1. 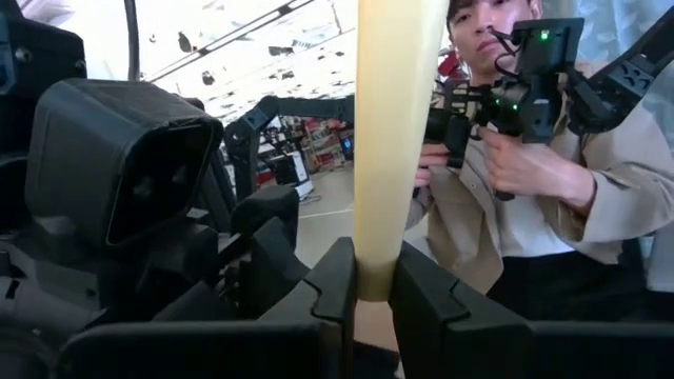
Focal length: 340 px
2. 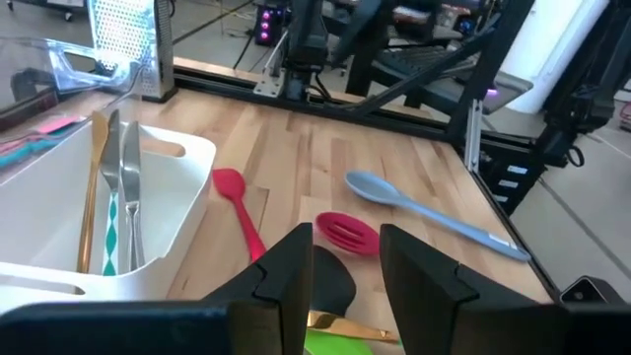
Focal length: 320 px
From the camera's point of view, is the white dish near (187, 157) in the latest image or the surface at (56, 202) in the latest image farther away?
The white dish near (187, 157) in the latest image.
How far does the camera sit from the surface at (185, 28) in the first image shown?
156.6 inches.
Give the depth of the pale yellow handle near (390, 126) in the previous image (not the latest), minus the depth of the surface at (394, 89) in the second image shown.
-23.1 inches.
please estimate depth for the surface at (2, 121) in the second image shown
16.6 inches.
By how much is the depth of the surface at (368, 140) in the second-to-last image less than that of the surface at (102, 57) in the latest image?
15.2 inches.
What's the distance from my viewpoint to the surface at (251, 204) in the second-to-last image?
6.8 inches.
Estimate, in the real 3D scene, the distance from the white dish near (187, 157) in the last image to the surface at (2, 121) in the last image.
10.9 inches.
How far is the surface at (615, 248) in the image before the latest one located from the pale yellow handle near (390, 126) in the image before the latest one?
31.8 inches.
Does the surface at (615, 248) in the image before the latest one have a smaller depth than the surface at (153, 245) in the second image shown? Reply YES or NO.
NO.
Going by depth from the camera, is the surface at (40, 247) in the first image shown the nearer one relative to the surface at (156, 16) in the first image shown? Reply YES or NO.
YES.
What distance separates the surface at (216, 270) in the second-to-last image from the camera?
5.9 inches.
